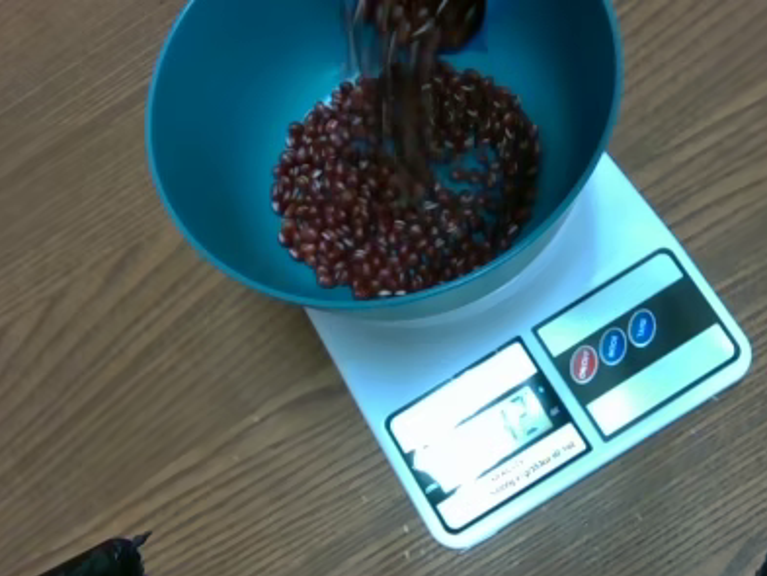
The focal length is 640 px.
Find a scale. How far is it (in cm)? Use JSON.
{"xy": [510, 389], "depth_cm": 26.4}
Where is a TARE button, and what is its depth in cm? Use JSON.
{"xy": [641, 325], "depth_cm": 26.4}
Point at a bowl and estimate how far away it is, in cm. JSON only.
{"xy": [254, 55], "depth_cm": 26.2}
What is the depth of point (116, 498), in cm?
29.7
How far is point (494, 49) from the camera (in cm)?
27.2
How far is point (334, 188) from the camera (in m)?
0.270
